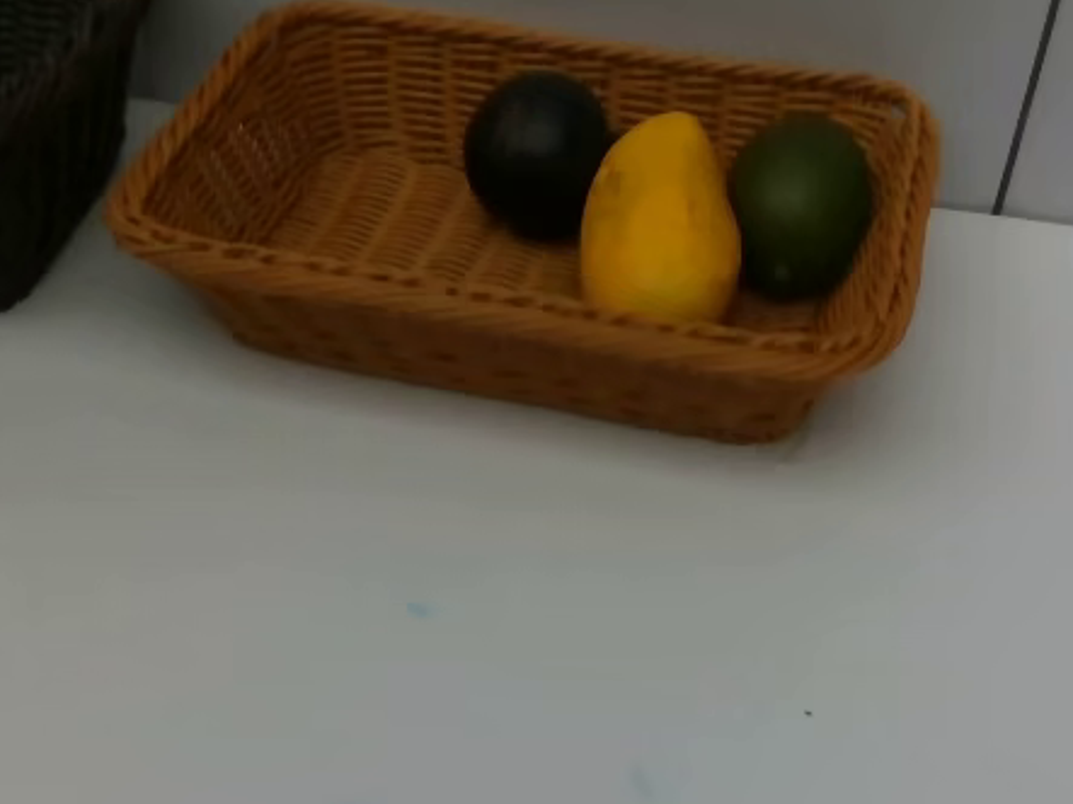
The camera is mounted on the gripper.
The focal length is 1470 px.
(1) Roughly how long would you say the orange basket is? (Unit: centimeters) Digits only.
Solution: 30.0
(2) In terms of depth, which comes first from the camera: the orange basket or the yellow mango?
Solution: yellow mango
